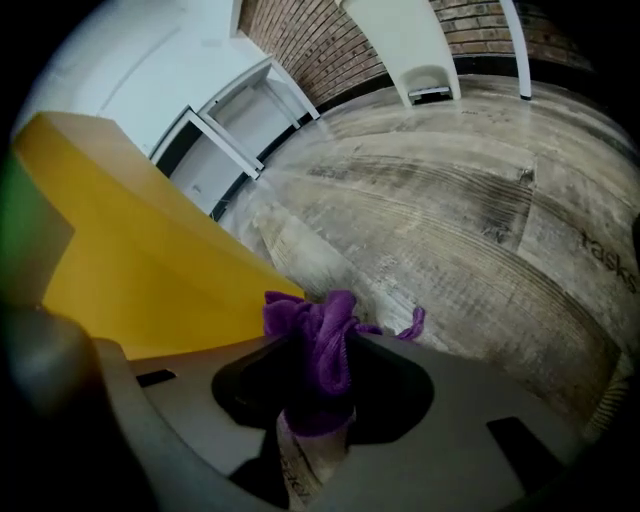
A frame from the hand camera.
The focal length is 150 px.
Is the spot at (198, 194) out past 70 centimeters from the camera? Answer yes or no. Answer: Yes
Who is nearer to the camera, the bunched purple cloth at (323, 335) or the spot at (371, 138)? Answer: The bunched purple cloth at (323, 335)
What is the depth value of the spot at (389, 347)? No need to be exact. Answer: 7 centimeters
